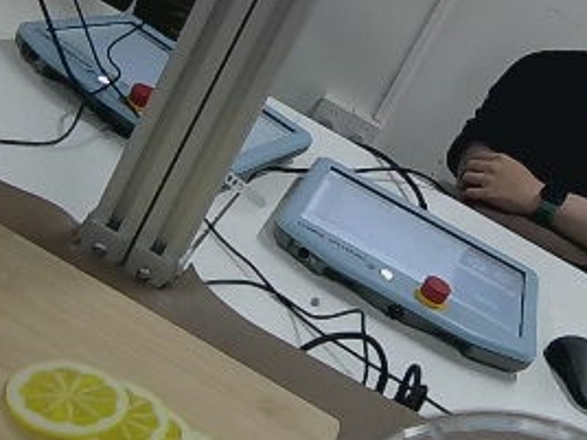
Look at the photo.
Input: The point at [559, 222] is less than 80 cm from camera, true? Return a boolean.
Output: false
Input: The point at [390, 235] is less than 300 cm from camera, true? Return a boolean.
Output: true
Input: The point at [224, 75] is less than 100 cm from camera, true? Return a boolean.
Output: true
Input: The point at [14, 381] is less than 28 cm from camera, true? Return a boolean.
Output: false
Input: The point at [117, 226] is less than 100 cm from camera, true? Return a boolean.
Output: true
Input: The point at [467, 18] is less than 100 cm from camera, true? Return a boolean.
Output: false
